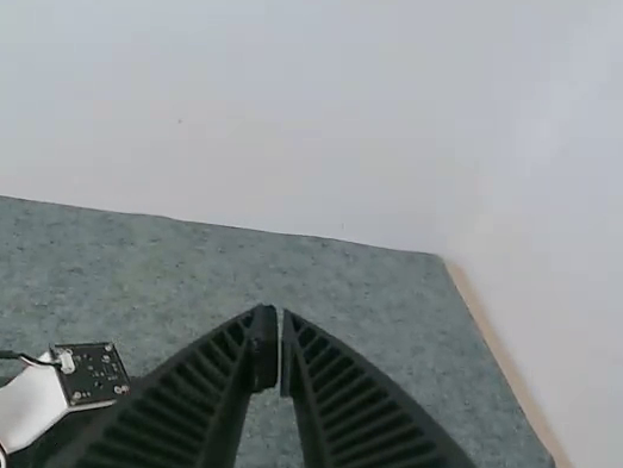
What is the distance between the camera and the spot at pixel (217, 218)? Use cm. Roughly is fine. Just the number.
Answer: 63
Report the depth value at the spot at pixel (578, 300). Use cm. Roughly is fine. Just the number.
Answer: 58
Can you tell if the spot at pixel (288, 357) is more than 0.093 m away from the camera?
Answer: Yes.
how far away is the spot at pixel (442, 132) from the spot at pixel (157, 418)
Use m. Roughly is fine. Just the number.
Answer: 0.56
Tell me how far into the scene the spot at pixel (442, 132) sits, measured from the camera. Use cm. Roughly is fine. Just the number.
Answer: 60
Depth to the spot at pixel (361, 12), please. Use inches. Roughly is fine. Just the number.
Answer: 19
